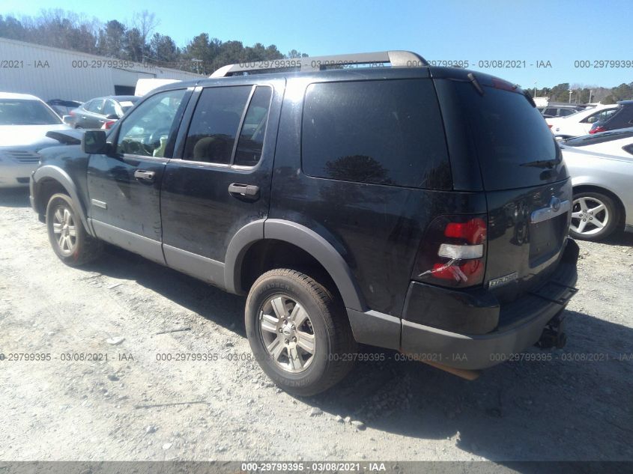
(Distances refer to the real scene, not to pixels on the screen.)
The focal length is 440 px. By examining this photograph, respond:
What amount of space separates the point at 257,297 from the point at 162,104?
201 centimetres

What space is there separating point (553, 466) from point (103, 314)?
357cm

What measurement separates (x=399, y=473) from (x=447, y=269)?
1.14m

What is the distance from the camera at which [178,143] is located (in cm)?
346

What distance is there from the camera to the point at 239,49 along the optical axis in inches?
1510

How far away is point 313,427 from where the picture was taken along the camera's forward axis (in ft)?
8.70

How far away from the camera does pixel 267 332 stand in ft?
9.80

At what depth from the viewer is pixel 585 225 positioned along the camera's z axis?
236 inches

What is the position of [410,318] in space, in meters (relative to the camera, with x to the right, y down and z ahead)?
(0.49, 0.42, 2.26)

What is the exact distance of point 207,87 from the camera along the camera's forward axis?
341cm

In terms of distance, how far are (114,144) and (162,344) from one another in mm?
1921

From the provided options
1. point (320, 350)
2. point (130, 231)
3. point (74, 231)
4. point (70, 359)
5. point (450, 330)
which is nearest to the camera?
point (450, 330)

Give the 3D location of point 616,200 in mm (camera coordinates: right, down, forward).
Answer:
(3911, -479, 5680)

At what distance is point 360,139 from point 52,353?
2.80m

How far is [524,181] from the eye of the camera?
2361 millimetres

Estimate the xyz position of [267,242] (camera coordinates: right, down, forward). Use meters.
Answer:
(-0.33, 0.04, 2.93)

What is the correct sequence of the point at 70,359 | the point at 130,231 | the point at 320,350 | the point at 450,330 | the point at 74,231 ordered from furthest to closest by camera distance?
the point at 74,231
the point at 130,231
the point at 70,359
the point at 320,350
the point at 450,330

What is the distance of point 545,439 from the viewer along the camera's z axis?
2561 millimetres

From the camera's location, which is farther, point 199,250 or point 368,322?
point 199,250

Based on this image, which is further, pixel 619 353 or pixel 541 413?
pixel 619 353

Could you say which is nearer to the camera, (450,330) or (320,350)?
(450,330)

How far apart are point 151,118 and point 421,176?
8.98ft

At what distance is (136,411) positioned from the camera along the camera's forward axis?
2.71 metres
